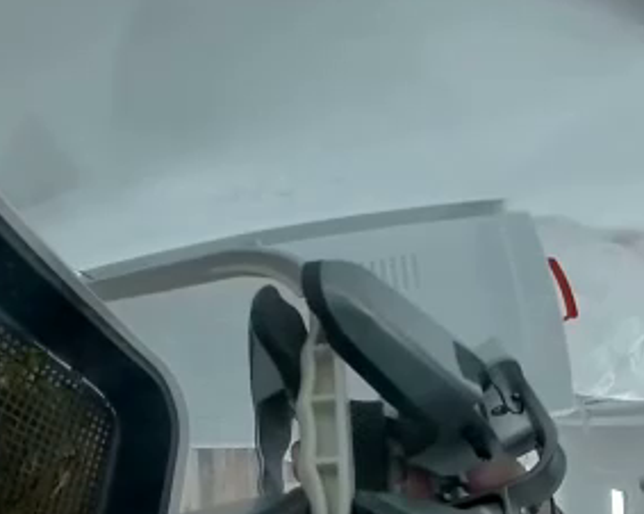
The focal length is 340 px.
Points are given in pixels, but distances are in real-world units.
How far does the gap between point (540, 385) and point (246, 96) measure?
425mm

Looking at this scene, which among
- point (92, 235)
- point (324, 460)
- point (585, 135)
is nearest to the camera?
point (324, 460)

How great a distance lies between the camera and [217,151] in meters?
0.358

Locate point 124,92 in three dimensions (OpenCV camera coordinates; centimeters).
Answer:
(-17.1, -15.1, 27.6)

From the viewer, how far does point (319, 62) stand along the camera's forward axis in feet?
0.917

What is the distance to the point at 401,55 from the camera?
0.275 meters

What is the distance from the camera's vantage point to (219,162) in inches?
14.63

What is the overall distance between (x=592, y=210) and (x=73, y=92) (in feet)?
2.197

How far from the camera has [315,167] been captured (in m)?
0.393

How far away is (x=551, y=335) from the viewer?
0.353 metres

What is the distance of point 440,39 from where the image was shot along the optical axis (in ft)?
0.855

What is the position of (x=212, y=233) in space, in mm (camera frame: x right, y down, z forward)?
(-155, -37, 486)

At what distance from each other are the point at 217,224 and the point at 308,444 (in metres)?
0.415

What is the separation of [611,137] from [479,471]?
0.422 metres

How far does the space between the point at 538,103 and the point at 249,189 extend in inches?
12.91

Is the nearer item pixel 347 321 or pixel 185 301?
pixel 347 321

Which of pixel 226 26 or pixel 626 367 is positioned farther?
pixel 626 367

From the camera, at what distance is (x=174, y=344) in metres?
0.460

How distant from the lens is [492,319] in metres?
0.378

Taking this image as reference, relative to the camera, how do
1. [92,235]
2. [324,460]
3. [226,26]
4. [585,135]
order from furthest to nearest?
[92,235] > [585,135] > [226,26] > [324,460]

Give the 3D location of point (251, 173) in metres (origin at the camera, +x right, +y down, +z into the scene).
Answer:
(-0.079, -0.096, 0.393)

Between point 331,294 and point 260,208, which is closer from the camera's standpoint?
point 331,294

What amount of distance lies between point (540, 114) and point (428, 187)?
0.507 ft
